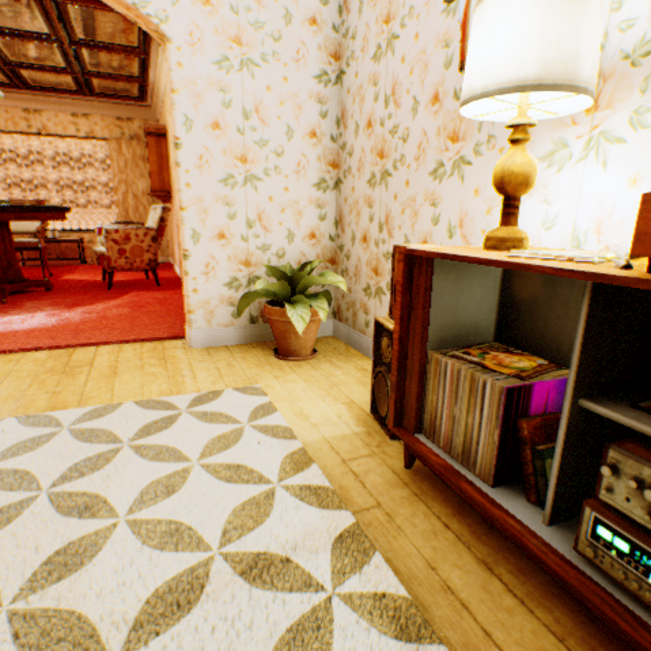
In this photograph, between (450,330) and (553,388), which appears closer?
(553,388)

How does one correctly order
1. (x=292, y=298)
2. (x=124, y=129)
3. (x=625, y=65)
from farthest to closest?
(x=124, y=129)
(x=292, y=298)
(x=625, y=65)

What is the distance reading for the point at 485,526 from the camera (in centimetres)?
158

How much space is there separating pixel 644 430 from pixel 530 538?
45cm

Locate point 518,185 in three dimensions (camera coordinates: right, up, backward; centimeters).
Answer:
(67, 48, -151)

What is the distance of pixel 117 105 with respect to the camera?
893 centimetres

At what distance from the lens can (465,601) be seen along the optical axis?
1258 millimetres

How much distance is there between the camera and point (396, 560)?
1412 mm

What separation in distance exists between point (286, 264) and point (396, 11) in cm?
194

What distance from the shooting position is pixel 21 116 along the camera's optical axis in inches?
335

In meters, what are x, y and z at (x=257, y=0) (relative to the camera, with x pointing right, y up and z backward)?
(-0.50, 2.39, -3.32)

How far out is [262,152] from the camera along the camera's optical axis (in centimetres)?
357

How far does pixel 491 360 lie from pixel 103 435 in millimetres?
1834

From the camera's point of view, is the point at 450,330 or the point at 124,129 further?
the point at 124,129

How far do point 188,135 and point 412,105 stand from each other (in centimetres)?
168

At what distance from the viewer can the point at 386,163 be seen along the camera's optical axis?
121 inches

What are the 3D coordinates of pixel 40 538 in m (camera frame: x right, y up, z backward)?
(-0.96, -0.72, -1.44)

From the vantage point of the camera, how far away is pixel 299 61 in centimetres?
353

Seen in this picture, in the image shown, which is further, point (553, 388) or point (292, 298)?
point (292, 298)

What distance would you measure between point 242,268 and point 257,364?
2.95 feet

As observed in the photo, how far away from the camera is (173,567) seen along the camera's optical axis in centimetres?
132

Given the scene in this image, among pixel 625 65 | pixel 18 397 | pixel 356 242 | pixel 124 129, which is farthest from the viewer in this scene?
pixel 124 129

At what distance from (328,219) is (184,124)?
4.43 feet
